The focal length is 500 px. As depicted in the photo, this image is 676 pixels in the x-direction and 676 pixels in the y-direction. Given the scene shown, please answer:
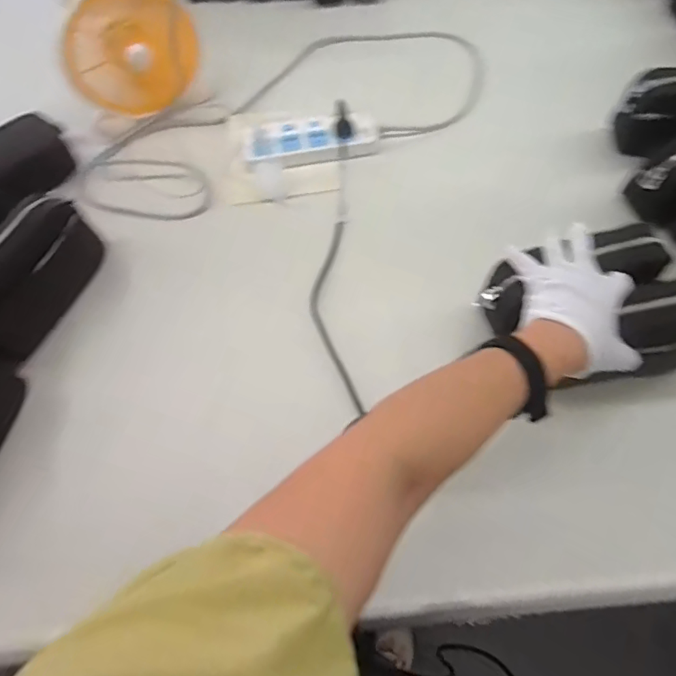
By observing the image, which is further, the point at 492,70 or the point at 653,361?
the point at 492,70

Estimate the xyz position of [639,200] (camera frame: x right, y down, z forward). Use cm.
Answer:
(39.9, -18.5, 64.6)

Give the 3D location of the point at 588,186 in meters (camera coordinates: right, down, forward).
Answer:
(0.353, -0.217, 0.684)

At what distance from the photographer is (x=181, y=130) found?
2.664ft

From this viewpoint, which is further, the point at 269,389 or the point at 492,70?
the point at 492,70

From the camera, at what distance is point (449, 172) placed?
0.727 meters

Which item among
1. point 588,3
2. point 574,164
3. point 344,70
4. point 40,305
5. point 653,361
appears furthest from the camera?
point 588,3

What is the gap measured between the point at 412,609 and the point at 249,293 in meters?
0.421

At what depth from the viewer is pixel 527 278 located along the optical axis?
0.499m

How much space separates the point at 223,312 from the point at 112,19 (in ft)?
1.474

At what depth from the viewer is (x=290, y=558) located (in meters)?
0.226

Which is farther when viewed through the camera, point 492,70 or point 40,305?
point 492,70

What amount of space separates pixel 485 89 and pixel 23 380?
2.664 feet

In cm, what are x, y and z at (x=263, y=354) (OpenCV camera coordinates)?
(-10.4, 1.8, 72.0)

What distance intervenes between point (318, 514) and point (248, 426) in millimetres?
458

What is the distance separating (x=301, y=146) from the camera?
2.403 ft

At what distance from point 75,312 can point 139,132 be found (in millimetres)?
331

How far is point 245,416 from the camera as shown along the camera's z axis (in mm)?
714

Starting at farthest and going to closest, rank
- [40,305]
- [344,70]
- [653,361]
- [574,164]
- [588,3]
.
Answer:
[588,3] → [344,70] → [574,164] → [40,305] → [653,361]

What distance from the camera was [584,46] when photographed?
0.845 m

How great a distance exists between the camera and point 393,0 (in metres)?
0.925

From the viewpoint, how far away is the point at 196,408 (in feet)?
2.310

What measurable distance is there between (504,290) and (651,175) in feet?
0.834
